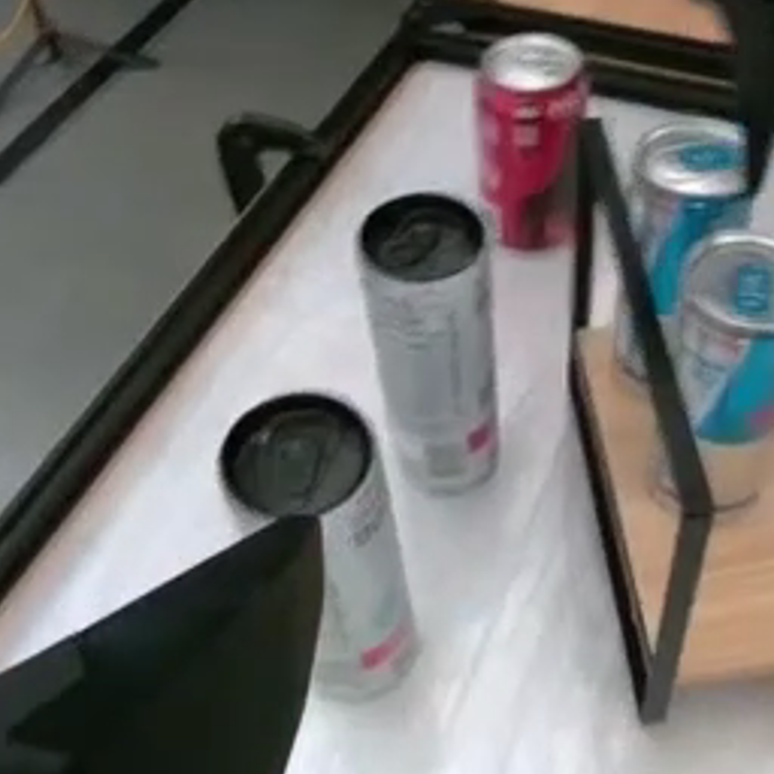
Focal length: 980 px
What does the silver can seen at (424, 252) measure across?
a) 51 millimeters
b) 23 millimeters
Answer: a
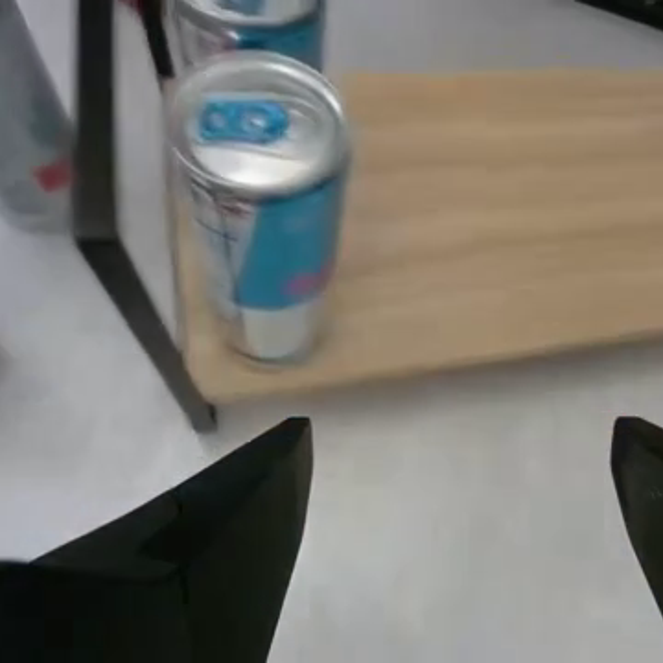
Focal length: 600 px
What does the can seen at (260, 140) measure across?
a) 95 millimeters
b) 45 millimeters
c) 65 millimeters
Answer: b
